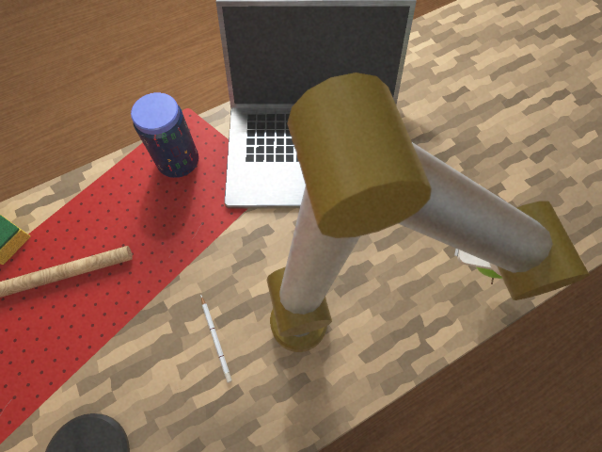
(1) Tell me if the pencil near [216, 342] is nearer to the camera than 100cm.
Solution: Yes
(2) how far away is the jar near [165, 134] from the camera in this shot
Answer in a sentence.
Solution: The z-distance from the camera to the jar near [165, 134] is 69.1cm.
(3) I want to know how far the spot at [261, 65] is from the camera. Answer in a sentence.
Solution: Measured from the camera, the spot at [261, 65] is 79.5cm away.
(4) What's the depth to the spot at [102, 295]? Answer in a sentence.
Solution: The camera sees the spot at [102, 295] at a depth of 71.9cm.
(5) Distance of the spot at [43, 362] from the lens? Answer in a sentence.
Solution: The image puts the spot at [43, 362] at a depth of 67.6cm.
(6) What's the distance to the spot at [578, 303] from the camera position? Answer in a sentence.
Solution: The scene depth at the spot at [578, 303] is 136.8cm.
